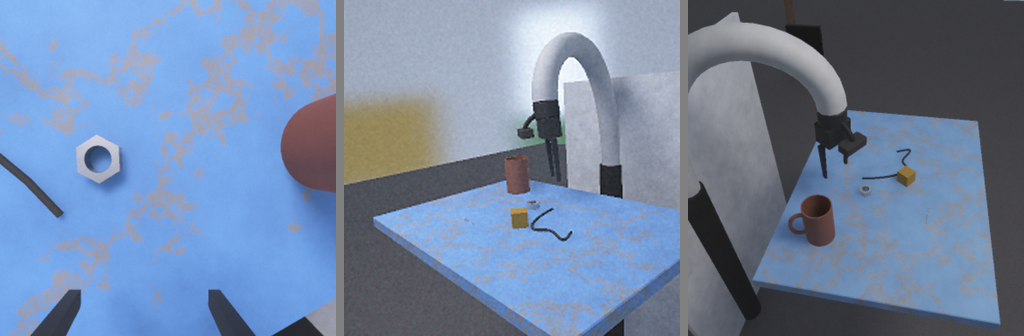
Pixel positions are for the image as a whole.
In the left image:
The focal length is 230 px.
From where this photo was taken, how far away is the surface at (136, 193)? A rough figure will do. Don't use digits.
Answer: seven inches
I want to know how far the nut near (87, 153) is from the surface at (276, 251). A rough figure will do. Don't use digits.
Answer: seven inches
What's the depth to the nut near (87, 153)? A rough figure will do. Don't use digits.
Answer: seven inches
Estimate the camera's range to the surface at (178, 190). A rough figure will do. Don't use digits.
Answer: eight inches
What's the distance to the surface at (276, 251) from the camera position? A rough figure will do. Don't use digits.
Answer: eight inches
Camera distance of the surface at (272, 133)? A rough figure will do. Don't use digits.
Answer: eight inches
How far is the surface at (118, 252) from where the picture was taken? A rough figure will do. Don't use digits.
Answer: seven inches
